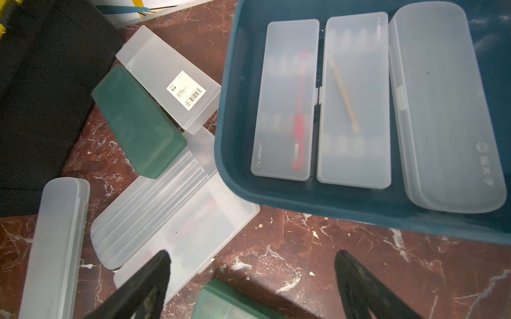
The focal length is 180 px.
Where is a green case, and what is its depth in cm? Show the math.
Location: (151, 141)
Opposite edges: (116, 137), (158, 104)
Size in the image = √((158 - 116)² + (137 - 104)²) = 53 px
Real size ≈ 7.5 cm
Depth = focal length × real size / size in the image = 180 × 7.5 / 53 = 25.5 cm
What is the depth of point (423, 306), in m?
0.181
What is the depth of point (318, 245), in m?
0.210
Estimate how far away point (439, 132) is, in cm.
18.0
